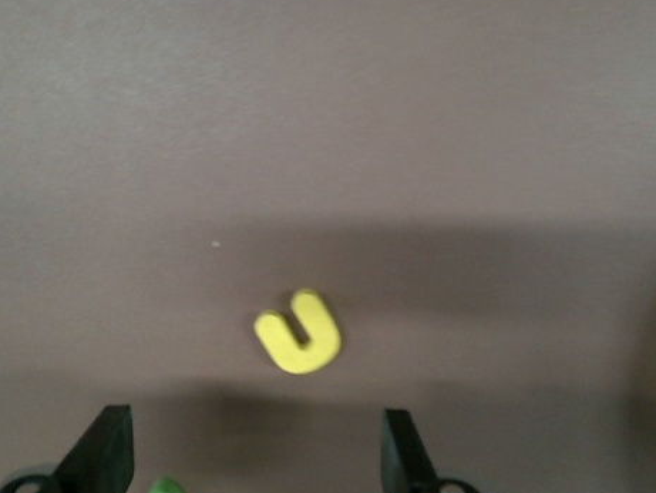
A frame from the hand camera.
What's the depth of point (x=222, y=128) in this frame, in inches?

Close to 7.1 inches.

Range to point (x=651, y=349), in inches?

7.6 inches from the camera.

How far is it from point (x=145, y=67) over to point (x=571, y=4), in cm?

Around 13.9 centimetres.

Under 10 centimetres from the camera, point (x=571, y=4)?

nope

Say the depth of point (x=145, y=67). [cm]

Estimated at 17.7 centimetres.

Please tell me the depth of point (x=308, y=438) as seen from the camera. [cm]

Roughly 19.7 centimetres from the viewpoint.

